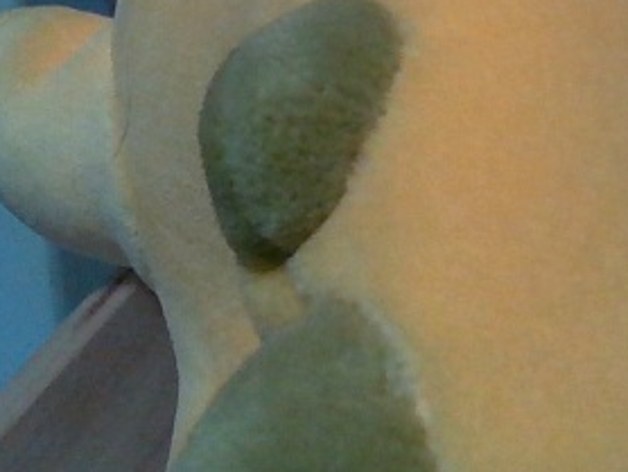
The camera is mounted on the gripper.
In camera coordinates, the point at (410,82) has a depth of six centimetres.
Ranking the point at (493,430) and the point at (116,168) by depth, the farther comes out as the point at (116,168).
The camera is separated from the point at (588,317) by six centimetres.
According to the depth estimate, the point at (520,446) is six centimetres from the camera.
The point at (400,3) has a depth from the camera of seven centimetres.
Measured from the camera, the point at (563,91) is six centimetres away.
